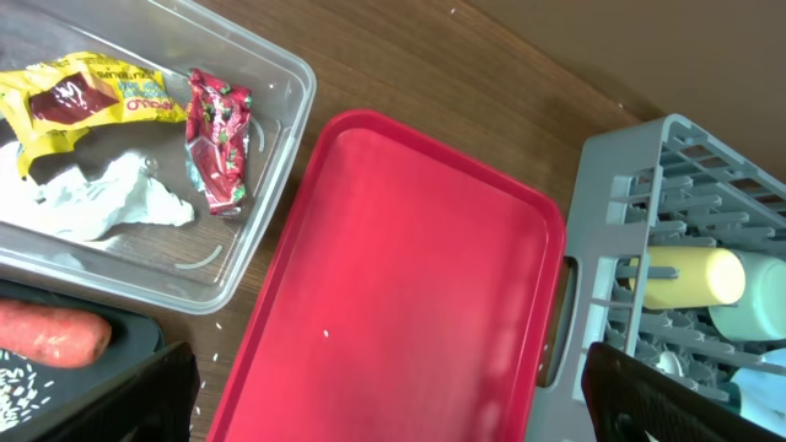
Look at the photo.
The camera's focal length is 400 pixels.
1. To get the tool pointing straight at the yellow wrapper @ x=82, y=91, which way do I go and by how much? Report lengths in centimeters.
left: 21.2 / up: 3.4
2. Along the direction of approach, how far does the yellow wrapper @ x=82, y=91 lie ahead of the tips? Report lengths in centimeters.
20.9
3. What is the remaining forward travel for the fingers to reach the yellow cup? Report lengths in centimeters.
25.7
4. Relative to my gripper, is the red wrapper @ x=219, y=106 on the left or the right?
left
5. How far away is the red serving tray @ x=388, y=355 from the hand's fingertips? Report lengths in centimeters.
29.8
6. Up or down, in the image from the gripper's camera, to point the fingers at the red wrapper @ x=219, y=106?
up
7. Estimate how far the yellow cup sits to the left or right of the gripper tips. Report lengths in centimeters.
right: 31.5
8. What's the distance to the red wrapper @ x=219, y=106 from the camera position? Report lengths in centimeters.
33.2
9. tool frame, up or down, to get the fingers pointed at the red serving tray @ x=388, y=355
down
